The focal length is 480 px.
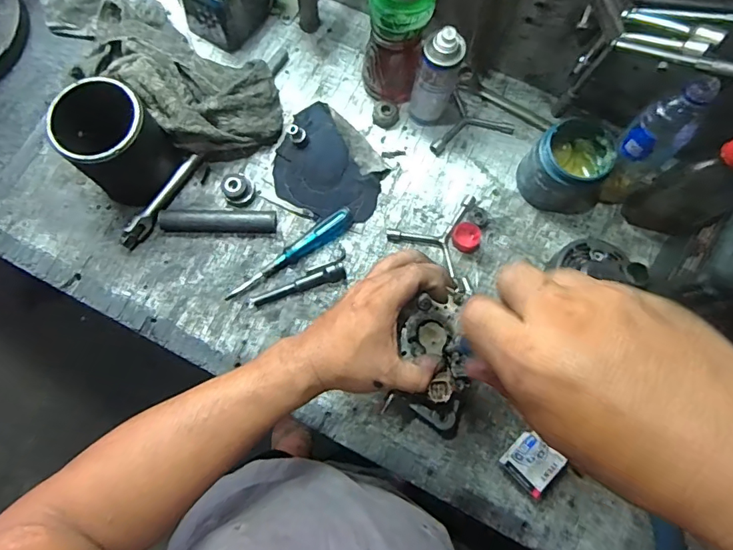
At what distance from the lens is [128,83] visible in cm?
62.6

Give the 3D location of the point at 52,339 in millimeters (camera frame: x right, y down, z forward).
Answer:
(-1022, 205, 1515)

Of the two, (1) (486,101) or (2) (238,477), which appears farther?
(1) (486,101)

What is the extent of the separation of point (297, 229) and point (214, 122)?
0.616 feet

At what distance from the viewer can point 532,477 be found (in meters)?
0.590

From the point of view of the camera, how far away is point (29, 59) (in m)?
0.724

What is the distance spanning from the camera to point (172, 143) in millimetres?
648

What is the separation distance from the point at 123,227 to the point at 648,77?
70.4cm

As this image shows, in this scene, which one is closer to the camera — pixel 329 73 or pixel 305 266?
pixel 305 266

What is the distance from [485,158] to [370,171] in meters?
0.174

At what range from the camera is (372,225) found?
2.197 feet

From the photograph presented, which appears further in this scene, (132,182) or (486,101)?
(486,101)

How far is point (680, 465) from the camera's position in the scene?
0.645 feet

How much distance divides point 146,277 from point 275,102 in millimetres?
307

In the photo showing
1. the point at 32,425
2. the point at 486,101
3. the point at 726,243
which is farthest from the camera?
the point at 32,425

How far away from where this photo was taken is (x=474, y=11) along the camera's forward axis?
65.0 cm

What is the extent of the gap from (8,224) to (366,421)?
1.829 ft

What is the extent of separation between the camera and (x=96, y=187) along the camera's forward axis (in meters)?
0.663

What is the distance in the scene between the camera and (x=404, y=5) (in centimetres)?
52.8

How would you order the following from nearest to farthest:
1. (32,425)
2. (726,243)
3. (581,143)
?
(726,243), (581,143), (32,425)

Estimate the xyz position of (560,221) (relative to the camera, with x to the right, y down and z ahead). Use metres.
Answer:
(0.272, -0.077, 0.685)

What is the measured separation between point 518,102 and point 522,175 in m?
0.130

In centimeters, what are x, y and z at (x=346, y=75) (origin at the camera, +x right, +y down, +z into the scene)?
(-3.2, -30.8, 71.8)
